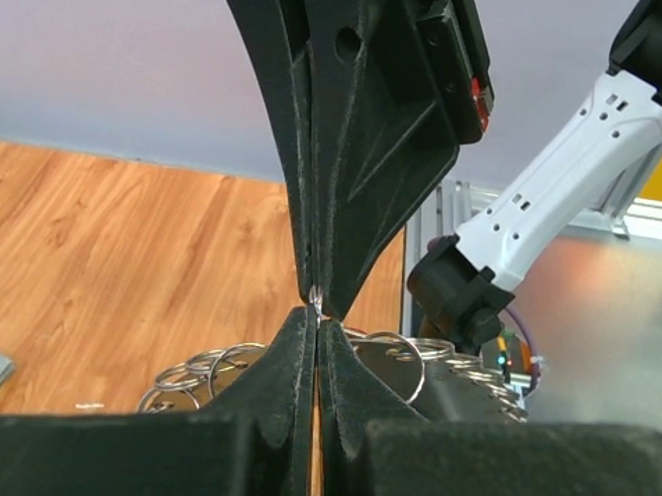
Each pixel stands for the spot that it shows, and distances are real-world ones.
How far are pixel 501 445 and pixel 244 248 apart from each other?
658 millimetres

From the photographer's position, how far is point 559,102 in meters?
0.712

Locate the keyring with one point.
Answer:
(199, 370)

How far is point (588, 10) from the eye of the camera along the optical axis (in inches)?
24.77

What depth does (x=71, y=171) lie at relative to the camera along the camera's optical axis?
75.1 centimetres

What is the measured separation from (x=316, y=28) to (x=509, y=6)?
0.567 meters

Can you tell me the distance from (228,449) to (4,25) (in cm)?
87.0

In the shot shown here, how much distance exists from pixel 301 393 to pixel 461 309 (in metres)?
0.406

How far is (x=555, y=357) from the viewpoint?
607 mm

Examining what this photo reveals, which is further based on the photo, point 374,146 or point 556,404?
point 556,404

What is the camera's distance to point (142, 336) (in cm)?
57.3

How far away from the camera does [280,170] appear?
0.838m

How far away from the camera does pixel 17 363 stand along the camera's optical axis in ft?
1.757

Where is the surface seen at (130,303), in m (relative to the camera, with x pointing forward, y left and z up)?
(0.603, 0.226, -0.063)

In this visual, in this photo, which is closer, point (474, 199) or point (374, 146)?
point (374, 146)

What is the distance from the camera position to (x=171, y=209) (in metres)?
0.716

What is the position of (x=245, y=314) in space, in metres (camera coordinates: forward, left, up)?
(0.608, 0.096, -0.075)

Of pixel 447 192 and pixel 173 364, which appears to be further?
pixel 447 192
